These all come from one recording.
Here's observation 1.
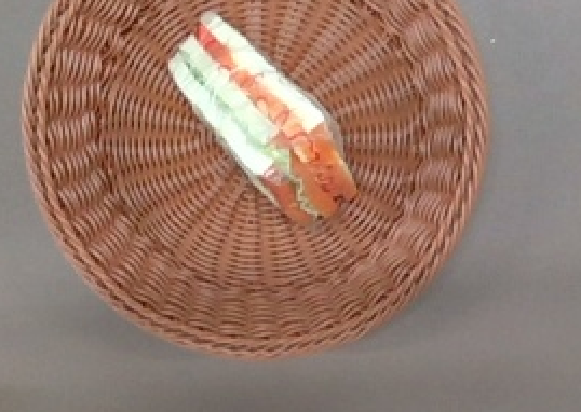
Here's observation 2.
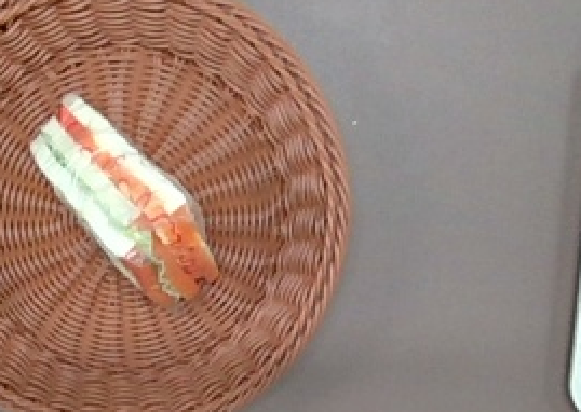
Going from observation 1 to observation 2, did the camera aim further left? no
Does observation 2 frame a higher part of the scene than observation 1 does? yes
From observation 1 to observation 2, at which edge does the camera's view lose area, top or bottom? bottom
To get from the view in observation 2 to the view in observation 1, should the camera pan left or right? left
